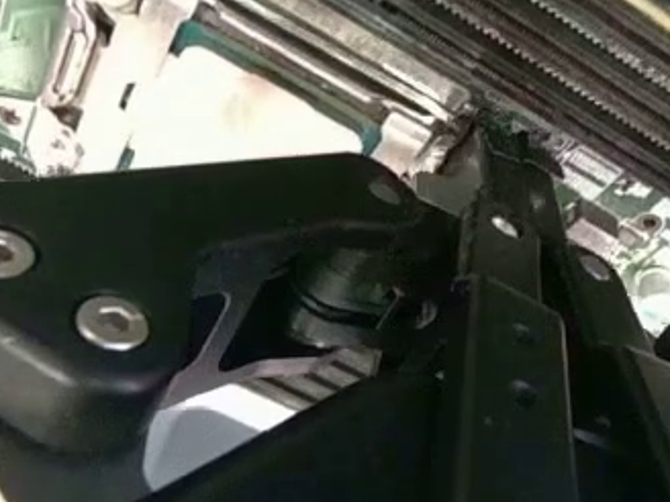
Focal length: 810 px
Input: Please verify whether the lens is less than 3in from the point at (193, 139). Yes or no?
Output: No
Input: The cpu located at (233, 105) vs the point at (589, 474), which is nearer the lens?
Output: point at (589, 474)
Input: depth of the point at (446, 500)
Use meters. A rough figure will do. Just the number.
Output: 0.07
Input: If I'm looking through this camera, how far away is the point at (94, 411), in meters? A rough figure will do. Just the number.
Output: 0.07
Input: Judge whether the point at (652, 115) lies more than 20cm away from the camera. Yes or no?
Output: No
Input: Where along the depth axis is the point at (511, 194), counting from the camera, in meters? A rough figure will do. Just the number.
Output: 0.13
